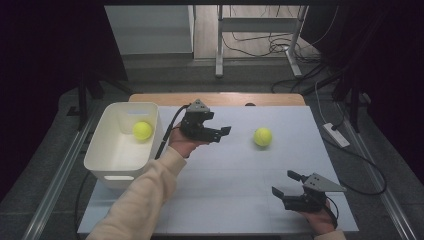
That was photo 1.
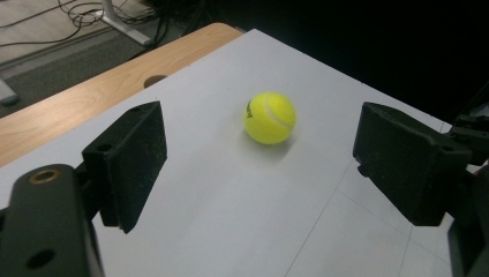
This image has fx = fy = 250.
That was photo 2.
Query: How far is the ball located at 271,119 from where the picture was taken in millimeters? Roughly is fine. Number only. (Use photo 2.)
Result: 294
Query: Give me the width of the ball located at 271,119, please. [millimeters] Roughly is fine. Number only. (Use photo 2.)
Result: 62
